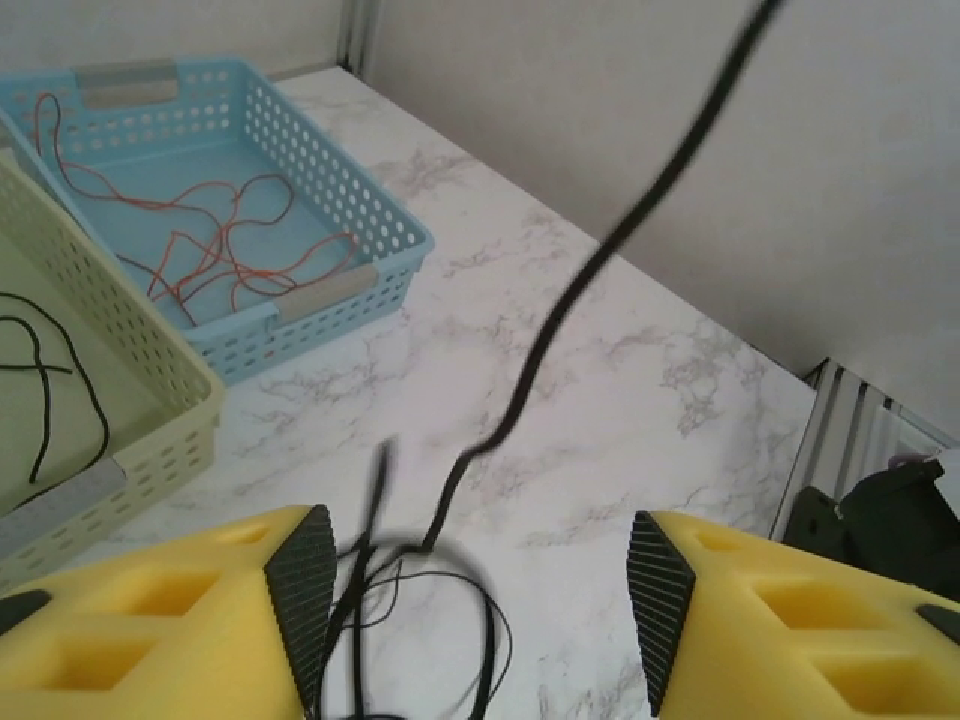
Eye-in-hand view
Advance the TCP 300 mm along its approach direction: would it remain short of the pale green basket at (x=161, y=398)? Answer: No
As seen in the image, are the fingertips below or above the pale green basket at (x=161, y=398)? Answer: In the image, the fingertips are below the pale green basket at (x=161, y=398).
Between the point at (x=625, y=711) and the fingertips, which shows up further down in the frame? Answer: In the frame, the point at (x=625, y=711) appears further down.
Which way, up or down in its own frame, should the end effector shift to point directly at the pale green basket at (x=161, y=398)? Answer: Shift down.
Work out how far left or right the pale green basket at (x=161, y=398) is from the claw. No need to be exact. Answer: Roughly 21 cm left.
